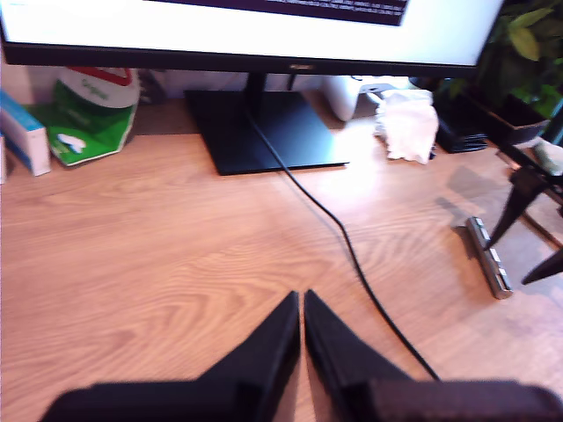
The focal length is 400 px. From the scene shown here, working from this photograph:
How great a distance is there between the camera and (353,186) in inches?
20.05

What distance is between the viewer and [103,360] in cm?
28.6

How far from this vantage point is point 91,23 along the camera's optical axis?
1.113ft

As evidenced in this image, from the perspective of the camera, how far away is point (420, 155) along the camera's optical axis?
0.58 meters

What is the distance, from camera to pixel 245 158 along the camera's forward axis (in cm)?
48.8

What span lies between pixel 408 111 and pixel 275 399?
56.9 centimetres

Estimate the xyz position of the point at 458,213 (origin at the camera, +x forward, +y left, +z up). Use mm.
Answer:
(519, -217, 8)

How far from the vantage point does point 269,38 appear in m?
0.41

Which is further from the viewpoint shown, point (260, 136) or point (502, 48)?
point (502, 48)

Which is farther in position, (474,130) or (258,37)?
(474,130)

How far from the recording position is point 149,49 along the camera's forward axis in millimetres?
371

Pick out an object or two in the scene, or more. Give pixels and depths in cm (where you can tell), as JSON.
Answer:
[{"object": "white tissue", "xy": [406, 124], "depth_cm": 58.9}, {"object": "metallic laser pointer", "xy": [489, 257], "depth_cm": 44.6}, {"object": "black cable", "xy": [353, 255]}, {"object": "plant", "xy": [528, 52], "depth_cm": 56.5}]

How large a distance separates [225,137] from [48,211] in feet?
0.72

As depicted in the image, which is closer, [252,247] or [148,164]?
[252,247]

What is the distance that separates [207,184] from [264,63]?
14.5 cm

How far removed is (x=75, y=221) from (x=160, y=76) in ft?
0.82

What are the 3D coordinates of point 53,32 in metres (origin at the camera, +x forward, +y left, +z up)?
(0.332, 0.199, 0.156)

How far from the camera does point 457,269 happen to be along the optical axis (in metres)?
0.44
